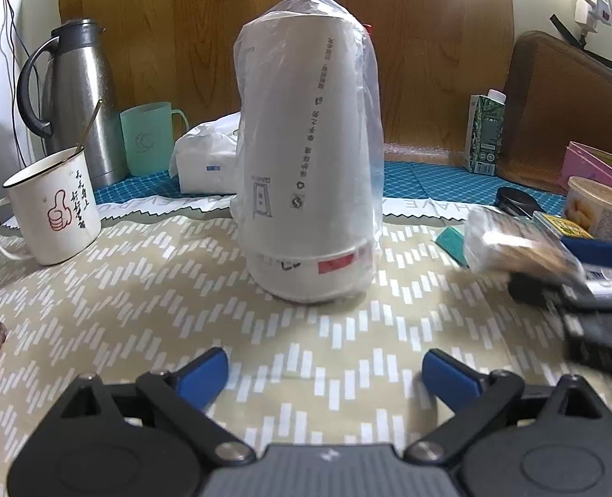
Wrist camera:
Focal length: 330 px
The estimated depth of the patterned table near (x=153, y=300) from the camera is 19.1 cm.
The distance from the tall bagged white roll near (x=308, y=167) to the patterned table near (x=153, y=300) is 12.5 cm.
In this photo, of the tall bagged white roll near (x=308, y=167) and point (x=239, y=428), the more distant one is the tall bagged white roll near (x=308, y=167).
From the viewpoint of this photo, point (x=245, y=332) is 16.9 cm away.
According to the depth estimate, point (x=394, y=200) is 31.0 cm from the camera.
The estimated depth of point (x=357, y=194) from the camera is 17.0 cm.
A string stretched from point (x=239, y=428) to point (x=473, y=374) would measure 9.6 cm.
